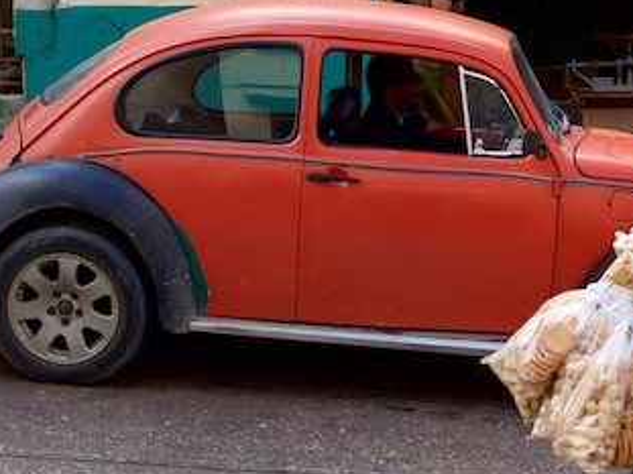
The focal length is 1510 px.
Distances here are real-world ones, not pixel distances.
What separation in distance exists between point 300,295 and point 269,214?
1.18 feet

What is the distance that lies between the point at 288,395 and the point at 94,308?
34.8 inches

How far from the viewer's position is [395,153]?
20.4 ft

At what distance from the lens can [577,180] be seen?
6050mm

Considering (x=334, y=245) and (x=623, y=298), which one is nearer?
(x=623, y=298)

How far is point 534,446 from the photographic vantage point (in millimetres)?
5866

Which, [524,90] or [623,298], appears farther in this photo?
[524,90]

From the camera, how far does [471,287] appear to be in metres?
6.14

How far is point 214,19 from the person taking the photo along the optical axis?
21.6 feet

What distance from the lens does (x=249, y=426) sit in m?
6.11

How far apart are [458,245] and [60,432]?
1.70 m

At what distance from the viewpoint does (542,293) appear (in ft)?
20.0

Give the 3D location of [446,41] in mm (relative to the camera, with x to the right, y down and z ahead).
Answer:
(544, -818, 6272)

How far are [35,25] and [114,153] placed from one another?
389 centimetres

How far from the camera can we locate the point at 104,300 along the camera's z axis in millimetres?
6490

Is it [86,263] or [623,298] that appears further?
[86,263]

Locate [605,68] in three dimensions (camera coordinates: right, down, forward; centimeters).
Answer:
(210, -123, 1079)

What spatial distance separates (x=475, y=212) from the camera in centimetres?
610

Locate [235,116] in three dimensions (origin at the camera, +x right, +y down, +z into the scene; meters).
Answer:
(-0.34, -0.51, 6.40)

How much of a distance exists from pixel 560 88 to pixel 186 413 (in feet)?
16.9

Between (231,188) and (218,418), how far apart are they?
0.93m
